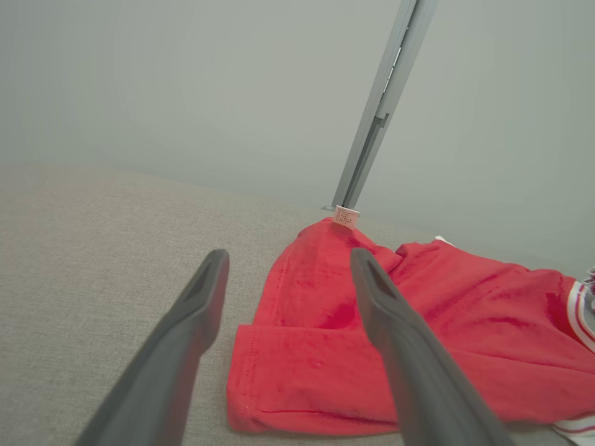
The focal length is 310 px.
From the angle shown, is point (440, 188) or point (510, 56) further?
point (440, 188)

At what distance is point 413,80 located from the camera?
2.294ft

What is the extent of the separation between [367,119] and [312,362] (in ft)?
2.08

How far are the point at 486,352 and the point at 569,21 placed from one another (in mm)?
812

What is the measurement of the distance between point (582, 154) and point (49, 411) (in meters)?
1.15

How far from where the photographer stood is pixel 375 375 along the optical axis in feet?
0.72

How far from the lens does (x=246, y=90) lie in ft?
2.17

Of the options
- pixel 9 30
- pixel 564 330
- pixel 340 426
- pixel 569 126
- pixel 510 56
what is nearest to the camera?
pixel 340 426

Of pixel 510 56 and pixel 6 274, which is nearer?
pixel 6 274

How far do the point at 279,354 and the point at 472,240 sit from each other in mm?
894

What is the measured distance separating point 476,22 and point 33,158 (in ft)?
3.44

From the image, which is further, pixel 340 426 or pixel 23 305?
pixel 23 305

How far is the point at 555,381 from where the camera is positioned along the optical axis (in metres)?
0.23

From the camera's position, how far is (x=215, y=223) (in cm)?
37.5

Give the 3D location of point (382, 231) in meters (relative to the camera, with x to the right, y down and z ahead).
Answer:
(0.133, 0.014, 0.485)

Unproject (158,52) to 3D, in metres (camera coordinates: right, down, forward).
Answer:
(-0.284, -0.349, 0.607)

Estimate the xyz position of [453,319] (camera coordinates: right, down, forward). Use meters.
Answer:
(0.152, 0.095, 0.303)

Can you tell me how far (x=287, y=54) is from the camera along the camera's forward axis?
0.64m

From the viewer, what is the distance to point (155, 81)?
0.64m

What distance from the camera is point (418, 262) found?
1.175 ft

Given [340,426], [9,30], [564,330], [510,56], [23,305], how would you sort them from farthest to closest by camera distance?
[510,56] > [9,30] > [564,330] > [23,305] > [340,426]

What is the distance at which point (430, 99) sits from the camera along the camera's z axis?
72.1cm

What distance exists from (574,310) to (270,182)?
2.027 feet
